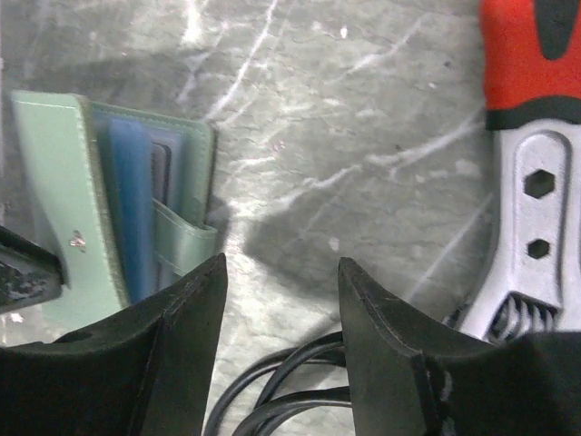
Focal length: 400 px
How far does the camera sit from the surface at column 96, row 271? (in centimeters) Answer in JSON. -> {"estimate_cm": 15.3}
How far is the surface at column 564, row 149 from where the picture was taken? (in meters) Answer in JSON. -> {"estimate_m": 0.114}
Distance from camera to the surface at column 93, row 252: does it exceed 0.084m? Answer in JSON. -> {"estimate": true}
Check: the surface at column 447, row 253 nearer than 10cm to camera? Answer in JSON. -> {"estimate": false}
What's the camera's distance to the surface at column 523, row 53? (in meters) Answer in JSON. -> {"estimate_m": 0.107}
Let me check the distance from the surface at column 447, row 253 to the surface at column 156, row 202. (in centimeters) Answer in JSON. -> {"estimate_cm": 11.2}
